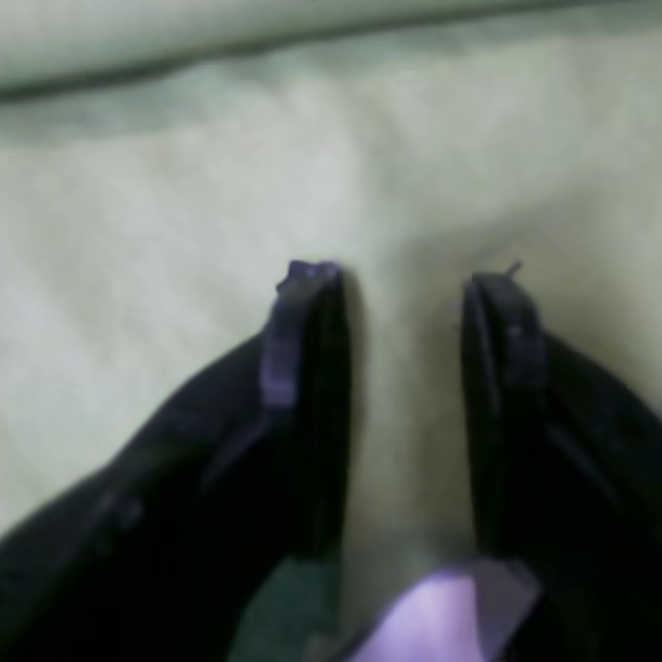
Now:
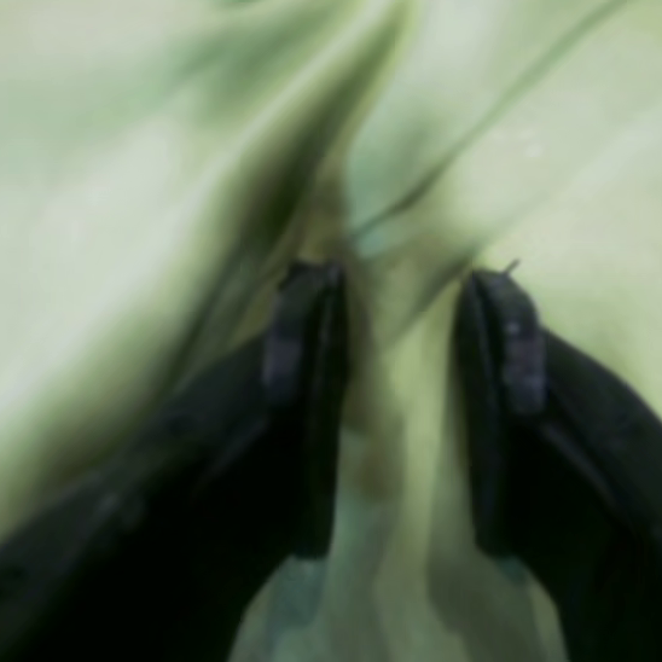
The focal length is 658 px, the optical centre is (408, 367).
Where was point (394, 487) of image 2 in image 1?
moved
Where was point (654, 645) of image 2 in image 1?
on the gripper
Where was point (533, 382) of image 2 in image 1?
on the gripper
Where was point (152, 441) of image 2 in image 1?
on the gripper
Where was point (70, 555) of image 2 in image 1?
on the gripper
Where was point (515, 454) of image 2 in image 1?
on the gripper
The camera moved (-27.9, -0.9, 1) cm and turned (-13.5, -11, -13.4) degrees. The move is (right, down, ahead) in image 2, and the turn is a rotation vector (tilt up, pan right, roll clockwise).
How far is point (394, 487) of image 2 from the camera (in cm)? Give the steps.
In image 1: it moved, so can't triangulate
Depth by eye: about 10.7 cm
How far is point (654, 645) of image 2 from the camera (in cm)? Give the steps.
In image 1: it moves with the camera, so can't triangulate
Depth by eye: about 6.6 cm
